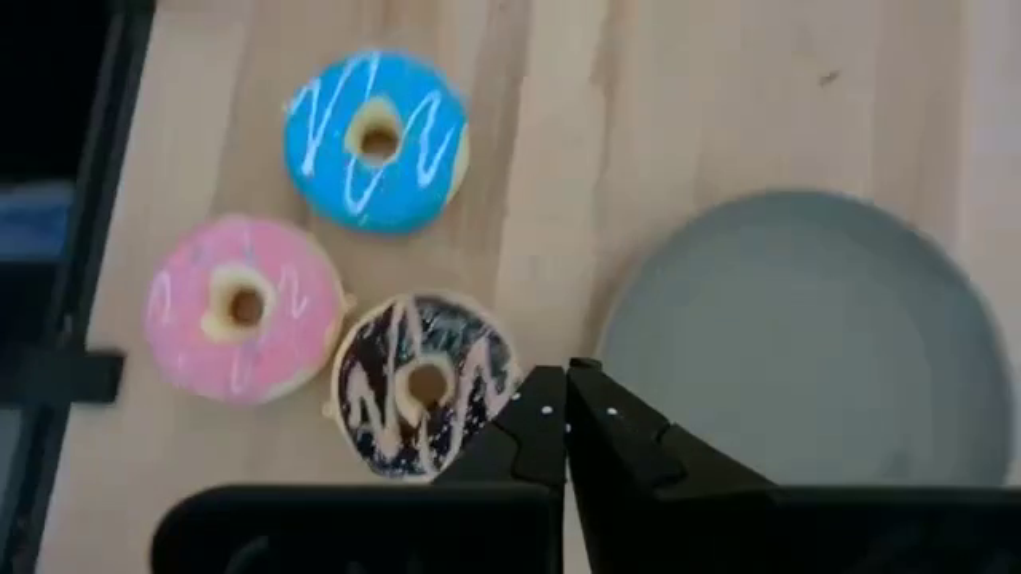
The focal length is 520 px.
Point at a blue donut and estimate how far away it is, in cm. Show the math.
Location: (377, 93)
Edges: (284, 141), (468, 141)
Span in pixels = 468 - 284 = 184 px
Physical span ≈ 8.0 cm
Distance = focal length × physical span / span in pixels = 520 × 8.0 / 184 = 22.6 cm
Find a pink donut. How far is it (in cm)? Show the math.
Location: (246, 303)
Edges: (152, 285), (337, 336)
Span in pixels = √((337 - 152)² + (336 - 285)²) = 192 px
Physical span ≈ 7.9 cm
Distance = focal length × physical span / span in pixels = 520 × 7.9 / 192 = 21.4 cm
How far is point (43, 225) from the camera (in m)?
0.241
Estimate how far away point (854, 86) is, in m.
0.271
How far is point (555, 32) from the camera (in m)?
0.264
